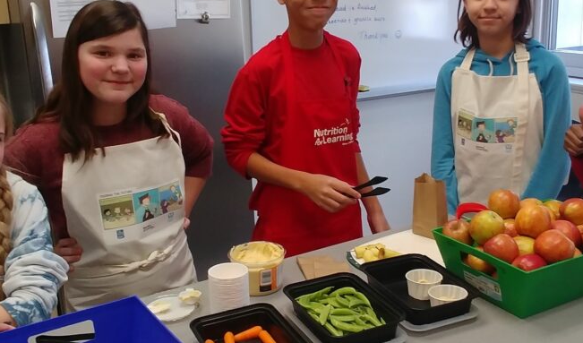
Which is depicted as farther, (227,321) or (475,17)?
(475,17)

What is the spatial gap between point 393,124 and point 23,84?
6.21ft

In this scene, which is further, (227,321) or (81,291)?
(81,291)

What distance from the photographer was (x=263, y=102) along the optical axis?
1849mm

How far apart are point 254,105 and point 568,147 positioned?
835mm

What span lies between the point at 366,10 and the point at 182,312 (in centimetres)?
229

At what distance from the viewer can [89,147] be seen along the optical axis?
5.07 ft

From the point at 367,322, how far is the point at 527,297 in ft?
0.98

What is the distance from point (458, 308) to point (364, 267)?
0.71 ft

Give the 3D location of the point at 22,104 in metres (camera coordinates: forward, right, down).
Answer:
(2.40, -0.98, -0.24)

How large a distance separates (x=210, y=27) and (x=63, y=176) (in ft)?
3.14

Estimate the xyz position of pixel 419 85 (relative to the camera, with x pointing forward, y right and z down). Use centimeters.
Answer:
(348, 68, -46)

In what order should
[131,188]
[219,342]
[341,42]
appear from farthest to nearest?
[341,42] → [131,188] → [219,342]

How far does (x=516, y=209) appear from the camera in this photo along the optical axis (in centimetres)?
134

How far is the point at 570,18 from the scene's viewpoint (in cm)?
392

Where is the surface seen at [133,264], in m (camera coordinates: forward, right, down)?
(1.59, -0.38, 0.23)

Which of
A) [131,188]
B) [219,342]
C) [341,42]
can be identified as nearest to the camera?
[219,342]

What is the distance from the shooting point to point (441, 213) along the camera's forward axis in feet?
5.06

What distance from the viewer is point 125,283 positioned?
5.23 ft

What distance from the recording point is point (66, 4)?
205cm

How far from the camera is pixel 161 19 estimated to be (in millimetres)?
2207

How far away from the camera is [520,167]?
6.05 ft

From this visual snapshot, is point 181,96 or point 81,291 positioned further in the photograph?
point 181,96
